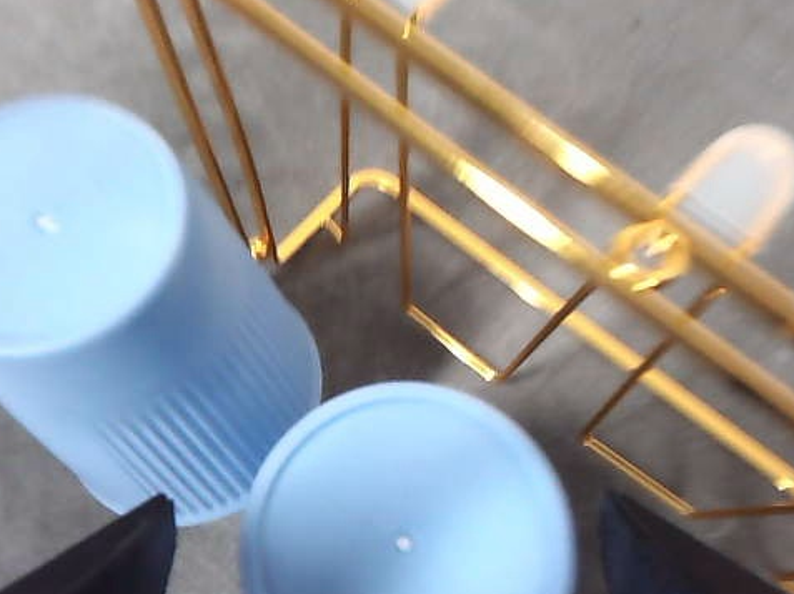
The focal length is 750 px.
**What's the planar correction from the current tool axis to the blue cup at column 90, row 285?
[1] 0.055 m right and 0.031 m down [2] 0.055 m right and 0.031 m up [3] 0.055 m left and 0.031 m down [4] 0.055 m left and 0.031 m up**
[4] 0.055 m left and 0.031 m up

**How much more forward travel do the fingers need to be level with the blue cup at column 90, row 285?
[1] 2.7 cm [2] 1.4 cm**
[1] 2.7 cm

